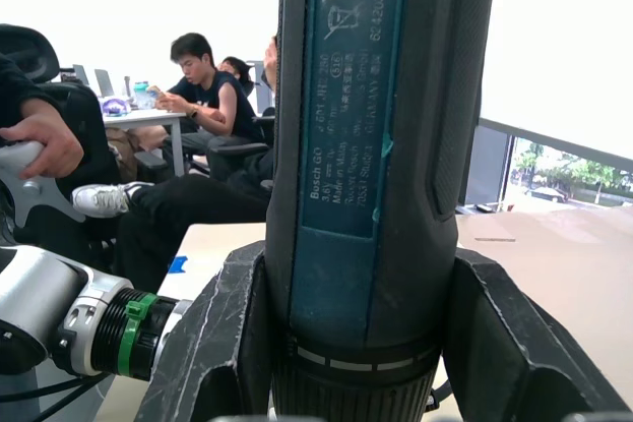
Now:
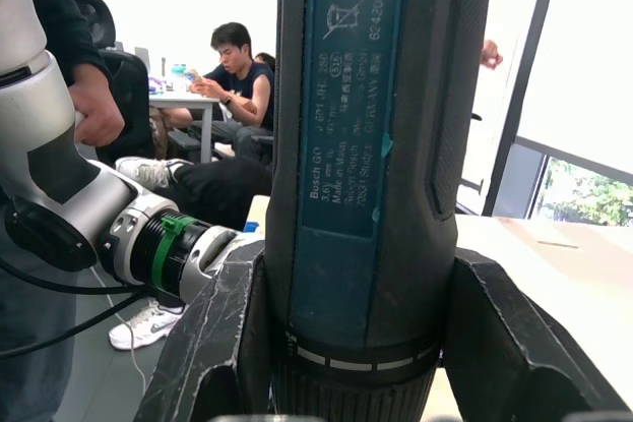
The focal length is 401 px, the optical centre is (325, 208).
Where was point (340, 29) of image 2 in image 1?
moved
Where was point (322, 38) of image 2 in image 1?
moved
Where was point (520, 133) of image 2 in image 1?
[484, 115]
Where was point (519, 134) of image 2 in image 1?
[483, 116]
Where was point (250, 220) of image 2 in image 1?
[180, 254]
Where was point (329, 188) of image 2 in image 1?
moved
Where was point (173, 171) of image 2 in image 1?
[131, 194]
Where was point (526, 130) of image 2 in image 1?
[487, 112]
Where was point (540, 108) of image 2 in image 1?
[496, 89]
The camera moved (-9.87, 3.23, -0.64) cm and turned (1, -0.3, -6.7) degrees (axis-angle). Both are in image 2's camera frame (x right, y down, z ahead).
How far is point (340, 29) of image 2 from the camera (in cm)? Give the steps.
In image 1: it moved, so can't triangulate
Estimated depth ≈ 6.0 cm
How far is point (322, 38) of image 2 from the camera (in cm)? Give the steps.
In image 1: it moved, so can't triangulate
Estimated depth ≈ 6.1 cm
